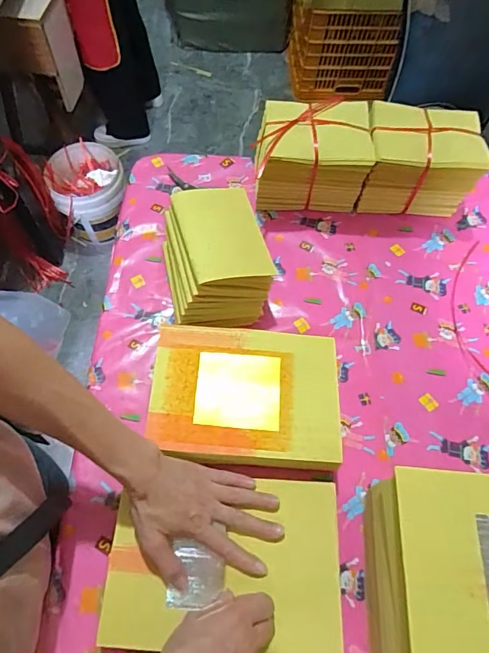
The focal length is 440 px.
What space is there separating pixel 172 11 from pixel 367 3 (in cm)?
98.9

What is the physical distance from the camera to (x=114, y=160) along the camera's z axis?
1435mm

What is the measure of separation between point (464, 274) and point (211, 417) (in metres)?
0.457

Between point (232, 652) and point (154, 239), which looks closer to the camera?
point (232, 652)

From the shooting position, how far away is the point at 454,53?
108.3 centimetres

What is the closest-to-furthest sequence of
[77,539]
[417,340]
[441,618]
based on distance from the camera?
[441,618]
[77,539]
[417,340]

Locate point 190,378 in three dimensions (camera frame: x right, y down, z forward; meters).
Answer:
(-0.069, 0.064, 0.555)

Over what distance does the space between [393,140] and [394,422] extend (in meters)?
0.401

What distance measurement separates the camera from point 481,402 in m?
0.618

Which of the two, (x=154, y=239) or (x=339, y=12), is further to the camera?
(x=339, y=12)

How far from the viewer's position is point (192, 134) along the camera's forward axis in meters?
1.798

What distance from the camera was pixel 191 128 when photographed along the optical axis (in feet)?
5.940

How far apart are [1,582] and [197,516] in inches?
7.27

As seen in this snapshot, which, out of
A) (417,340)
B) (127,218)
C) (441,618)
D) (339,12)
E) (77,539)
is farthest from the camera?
(339,12)

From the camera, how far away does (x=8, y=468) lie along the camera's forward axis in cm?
43.7

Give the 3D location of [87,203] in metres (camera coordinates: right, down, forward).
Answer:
(-0.499, -0.392, 1.351)

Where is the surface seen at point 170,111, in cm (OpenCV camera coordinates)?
(-31.5, -90.8, 178.2)

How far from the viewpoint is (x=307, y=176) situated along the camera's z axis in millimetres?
652

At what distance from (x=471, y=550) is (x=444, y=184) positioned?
49.4 cm

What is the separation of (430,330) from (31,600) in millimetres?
580

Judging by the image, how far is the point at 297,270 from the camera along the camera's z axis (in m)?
0.686

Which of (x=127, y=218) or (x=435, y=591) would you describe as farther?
(x=127, y=218)

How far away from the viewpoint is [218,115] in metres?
1.809
